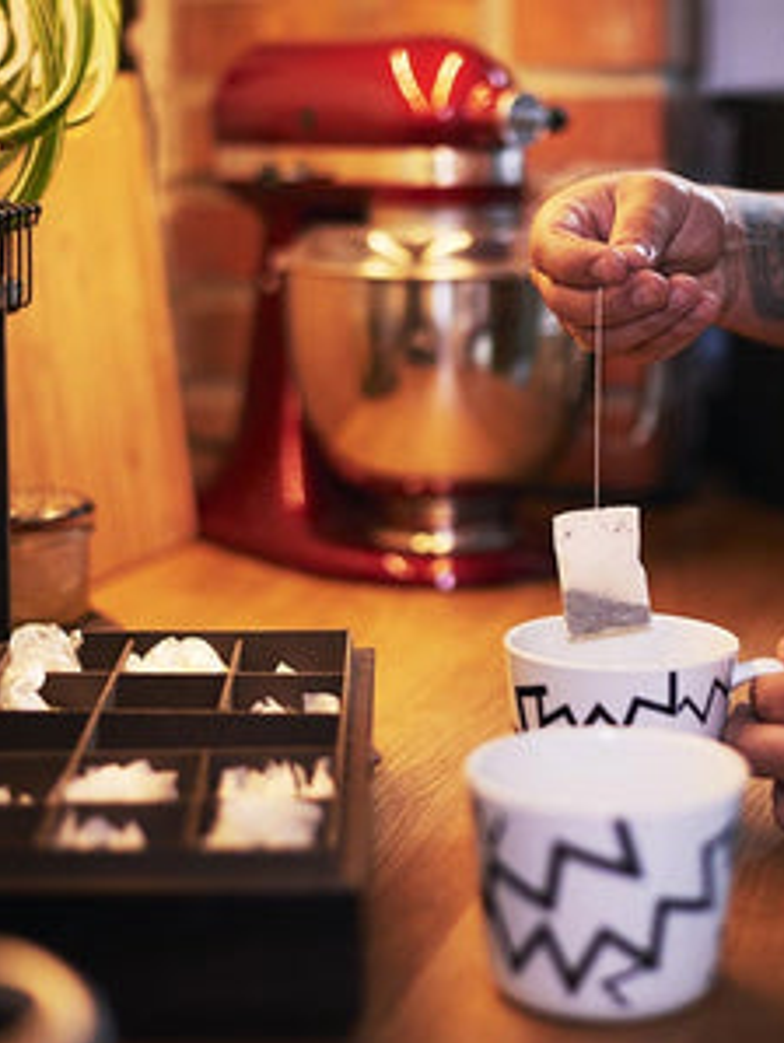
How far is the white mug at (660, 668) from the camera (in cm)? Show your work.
Endpoints: (505, 659), (783, 668)
True size ≈ 12.6 cm
Size in pixels = √((783 - 505)² + (668 - 659)²) = 278 px
Focal length ≈ 1900 px
Distance = focal length · true size / size in pixels = 1900 · 12.6 / 278 = 86.1 cm
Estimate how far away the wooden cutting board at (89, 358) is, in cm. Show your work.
Endpoints: (67, 138), (118, 573)
True size ≈ 32.7 cm
Size in pixels = √((118 - 67)² + (573 - 138)²) = 438 px
Distance = focal length · true size / size in pixels = 1900 · 32.7 / 438 = 141.8 cm
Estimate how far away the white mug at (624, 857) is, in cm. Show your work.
Endpoints: (607, 727), (607, 1023)
True size ≈ 10.4 cm
Size in pixels = 1023 - 727 = 296 px
Distance = focal length · true size / size in pixels = 1900 · 10.4 / 296 = 66.8 cm
